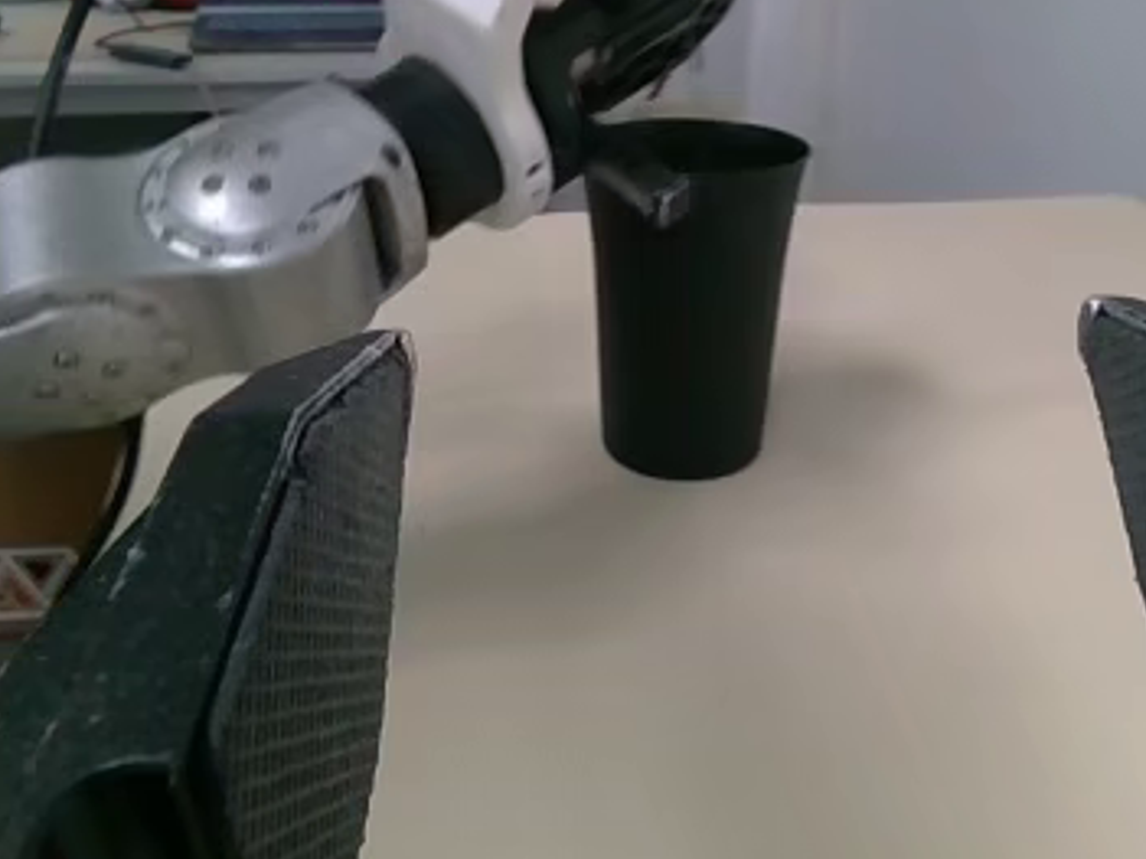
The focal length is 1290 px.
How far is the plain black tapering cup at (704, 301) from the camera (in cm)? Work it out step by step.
Actual size ≈ 6.5 cm
Endpoints: (595, 284), (779, 313)
Size in pixels = sqrt((779 - 595)^2 + (313 - 284)^2) = 186 px
Distance from the camera = focal length * actual size / size in pixels = 1290 * 6.5 / 186 = 45.1 cm
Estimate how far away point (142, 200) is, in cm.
31.0
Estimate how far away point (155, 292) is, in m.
0.302
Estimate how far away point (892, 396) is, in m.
0.520
